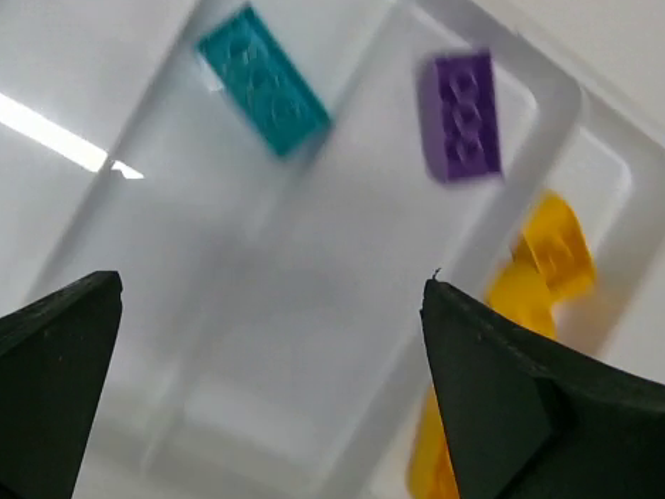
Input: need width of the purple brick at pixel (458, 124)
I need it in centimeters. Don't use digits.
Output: Four centimetres.
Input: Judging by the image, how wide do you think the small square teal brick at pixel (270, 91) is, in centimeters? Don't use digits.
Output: Three centimetres.
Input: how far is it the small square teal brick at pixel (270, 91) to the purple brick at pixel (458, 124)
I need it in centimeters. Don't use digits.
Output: Ten centimetres.
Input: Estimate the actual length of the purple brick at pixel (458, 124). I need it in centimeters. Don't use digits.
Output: Six centimetres.
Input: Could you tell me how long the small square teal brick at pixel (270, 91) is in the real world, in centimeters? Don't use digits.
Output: Six centimetres.
